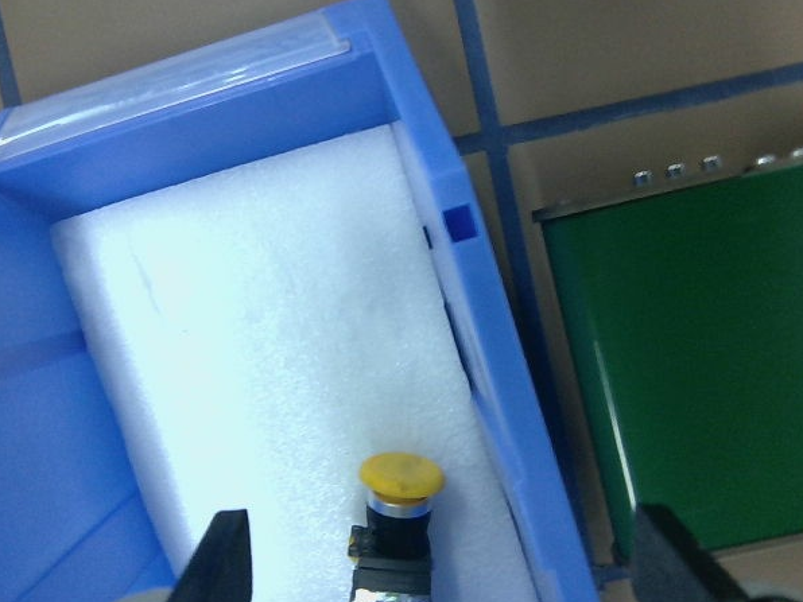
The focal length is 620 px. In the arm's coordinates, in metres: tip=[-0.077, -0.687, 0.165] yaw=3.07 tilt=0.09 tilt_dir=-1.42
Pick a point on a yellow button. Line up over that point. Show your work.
Yellow button: at (403, 477)
Spot straight below the gripper: (421, 410)
Offset right in the image ≈ -0.009 m
Offset up in the image ≈ -0.024 m
Image right, in the arm's axes = (cos(yaw), sin(yaw)) = (cos(3.07), sin(3.07)) = (-0.997, 0.072)
Image up, in the arm's axes = (-sin(yaw), cos(yaw)) = (-0.072, -0.997)
Move = offset right × image right + offset up × image up = -0.009 × (-0.997, 0.072) + (-0.024) × (-0.072, -0.997) = (0.011, 0.023) m
New position = tip + move = (-0.077, -0.687) + (0.011, 0.023) = (-0.066, -0.664) m
Distance to move = √(0.011² + 0.023²) = 0.025 m
Already lined up (within 0.02 m)? 0.025 ≥ 0.02, so no
